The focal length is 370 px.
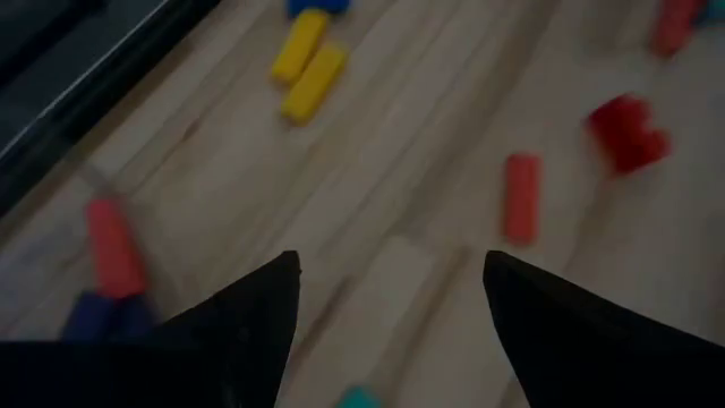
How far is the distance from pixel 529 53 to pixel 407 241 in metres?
0.23

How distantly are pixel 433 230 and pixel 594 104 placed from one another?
0.21 meters

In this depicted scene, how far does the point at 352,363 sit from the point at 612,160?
11.34 inches

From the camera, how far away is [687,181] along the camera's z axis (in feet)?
1.10

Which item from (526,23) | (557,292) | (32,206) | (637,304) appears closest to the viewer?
(557,292)

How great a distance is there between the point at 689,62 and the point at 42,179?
0.61 meters

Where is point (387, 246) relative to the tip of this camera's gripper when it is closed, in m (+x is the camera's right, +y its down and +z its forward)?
(0.008, 0.012, 0.184)

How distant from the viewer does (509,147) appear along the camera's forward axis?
0.33 m

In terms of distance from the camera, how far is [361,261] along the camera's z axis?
0.948ft

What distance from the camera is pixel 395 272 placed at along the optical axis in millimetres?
289

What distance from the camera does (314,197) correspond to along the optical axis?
0.30 metres

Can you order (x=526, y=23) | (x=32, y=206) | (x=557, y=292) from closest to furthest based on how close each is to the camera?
(x=557, y=292) → (x=32, y=206) → (x=526, y=23)

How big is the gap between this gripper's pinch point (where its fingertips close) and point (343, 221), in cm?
18.8

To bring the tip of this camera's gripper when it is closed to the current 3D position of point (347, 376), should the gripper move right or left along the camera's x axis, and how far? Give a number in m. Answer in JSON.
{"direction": "left", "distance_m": 0.023}

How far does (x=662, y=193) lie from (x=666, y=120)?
0.256ft

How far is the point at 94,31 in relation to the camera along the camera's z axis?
1.024 ft

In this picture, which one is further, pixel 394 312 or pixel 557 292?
pixel 394 312

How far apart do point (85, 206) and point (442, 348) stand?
11.58 inches

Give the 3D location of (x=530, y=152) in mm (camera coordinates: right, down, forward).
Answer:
(149, -49, 329)

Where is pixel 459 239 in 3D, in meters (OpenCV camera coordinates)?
(0.077, 0.027, 0.301)

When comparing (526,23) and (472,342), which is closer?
(472,342)

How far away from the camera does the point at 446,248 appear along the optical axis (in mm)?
298

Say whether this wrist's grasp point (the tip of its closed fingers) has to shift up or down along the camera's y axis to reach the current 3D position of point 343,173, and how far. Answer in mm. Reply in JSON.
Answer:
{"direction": "up", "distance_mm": 47}

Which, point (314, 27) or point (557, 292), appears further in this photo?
point (314, 27)

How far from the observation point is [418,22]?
14.02 inches

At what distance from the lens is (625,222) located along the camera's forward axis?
320 millimetres

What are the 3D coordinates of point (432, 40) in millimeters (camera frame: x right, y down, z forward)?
(65, -161, 352)
